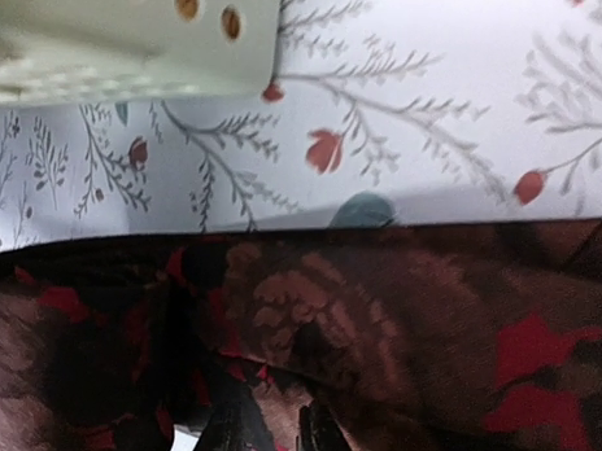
Input: Am I right that the surface at column 214, row 65 is closer to the camera than the surface at column 227, row 114, or not?
Output: yes
Input: Guess how far the surface at column 506, row 13 is from the lens. (in mm)
Output: 87
Input: Please report the distance between the lens and the surface at column 378, row 178. (in mm)
Output: 107
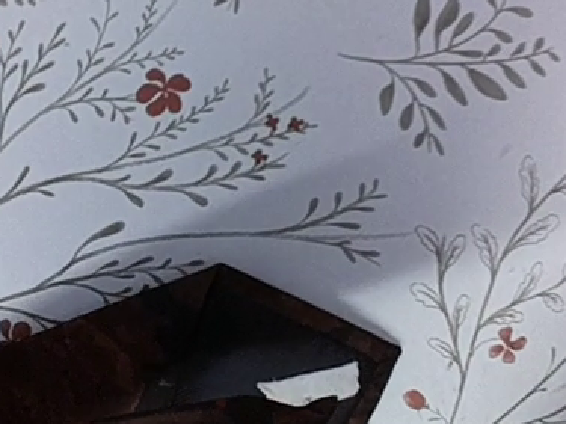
Input: Guess how far the surface at column 433, row 249 is from the lens. (in mm)
Output: 143
Input: Please report the distance between the lens and the surface at column 367, row 323. (in mm)
Output: 144
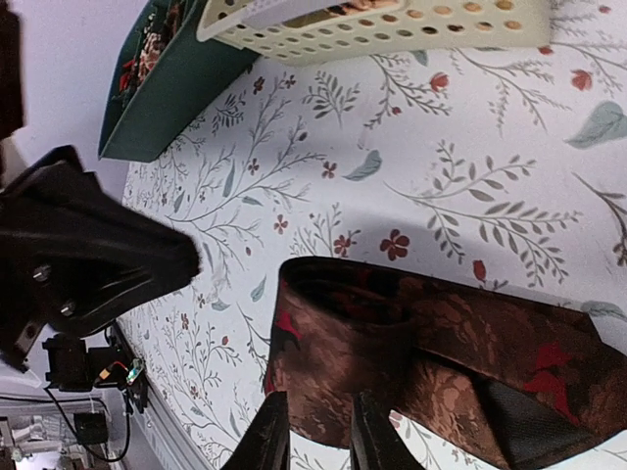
Input: Guess how far the surface at column 423, row 270 is from the lens. (in mm)
Output: 162
Input: Please report the distance between the lens and the surface at column 262, row 153. (in mm)
Output: 263
